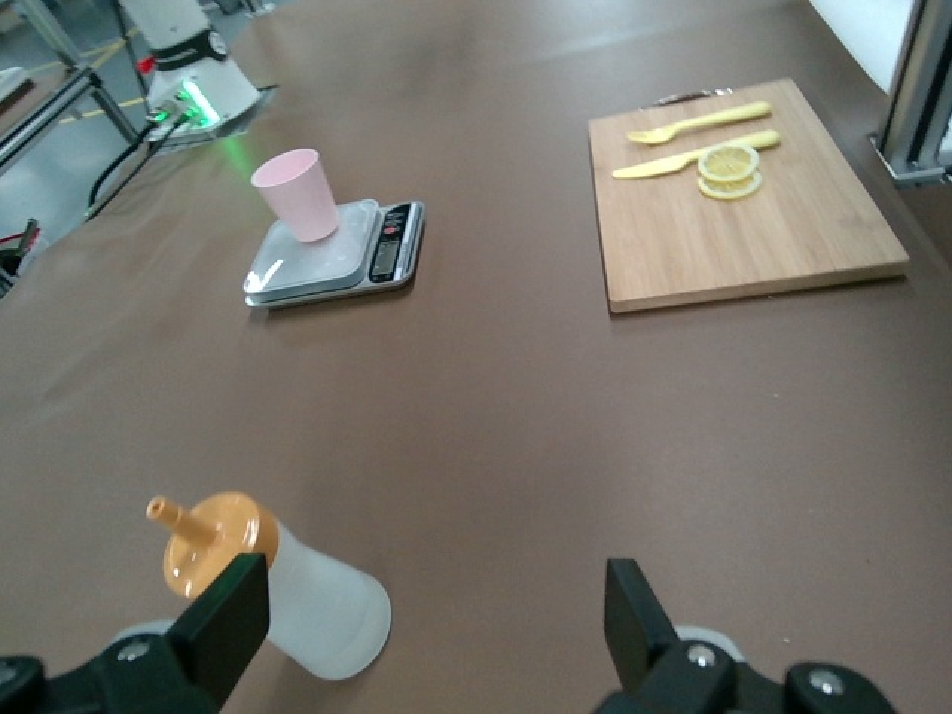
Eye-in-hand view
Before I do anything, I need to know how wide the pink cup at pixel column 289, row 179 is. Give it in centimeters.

6.6 centimeters

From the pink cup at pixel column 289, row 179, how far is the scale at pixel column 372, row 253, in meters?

0.115 meters

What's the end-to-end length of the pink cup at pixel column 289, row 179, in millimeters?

98 millimeters

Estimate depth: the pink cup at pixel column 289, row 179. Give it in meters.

0.592 meters

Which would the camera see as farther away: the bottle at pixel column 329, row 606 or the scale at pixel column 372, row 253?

the scale

